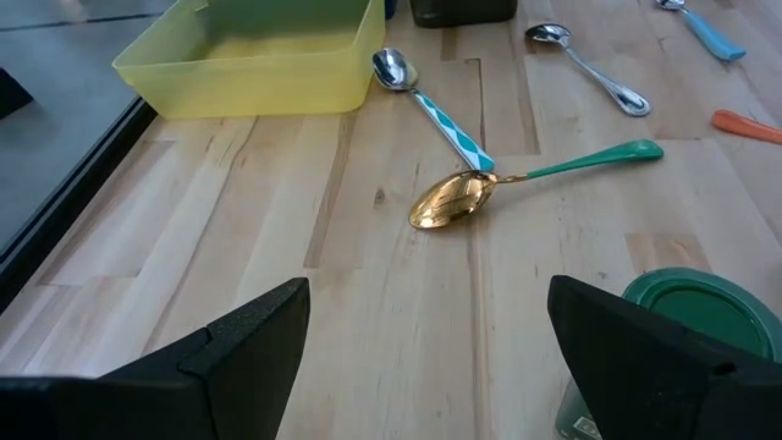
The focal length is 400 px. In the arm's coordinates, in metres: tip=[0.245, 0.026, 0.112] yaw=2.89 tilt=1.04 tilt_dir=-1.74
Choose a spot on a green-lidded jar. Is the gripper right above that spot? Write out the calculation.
Green-lidded jar: pixel (679, 292)
Where the gripper would land: (450, 413)
Error right in the picture ≈ 0.077 m
Error up in the picture ≈ 0.006 m
Picture right, in the arm's axes = (cos(yaw), sin(yaw)) = (cos(2.89), sin(2.89)) = (-0.969, 0.249)
Picture up, in the arm's axes = (-sin(yaw), cos(yaw)) = (-0.249, -0.969)
Move = error right · picture right + error up · picture up = 0.077 · (-0.969, 0.249) + 0.006 · (-0.249, -0.969) = (-0.076, 0.013) m
Target = tip + move = (0.245, 0.026) + (-0.076, 0.013) = (0.169, 0.039) m
Length of the move = √((-0.076)² + 0.013²) = 0.077 m
Lined up (within 0.02 m)? 0.077 ≥ 0.02, so no
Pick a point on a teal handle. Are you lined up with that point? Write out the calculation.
Teal handle: pixel (477, 158)
Where the gripper would land: (450, 413)
Error right in the picture ≈ 0.038 m
Error up in the picture ≈ 0.181 m
Picture right, in the arm's axes = (cos(yaw), sin(yaw)) = (cos(2.89), sin(2.89)) = (-0.969, 0.249)
Picture up, in the arm's axes = (-sin(yaw), cos(yaw)) = (-0.249, -0.969)
Move = error right · picture right + error up · picture up = 0.038 · (-0.969, 0.249) + 0.181 · (-0.249, -0.969) = (-0.082, -0.166) m
Target = tip + move = (0.245, 0.026) + (-0.082, -0.166) = (0.163, -0.140) m
Length of the move = √((-0.082)² + (-0.166)²) = 0.185 m
Lined up (within 0.02 m)? 0.185 ≥ 0.02, so no
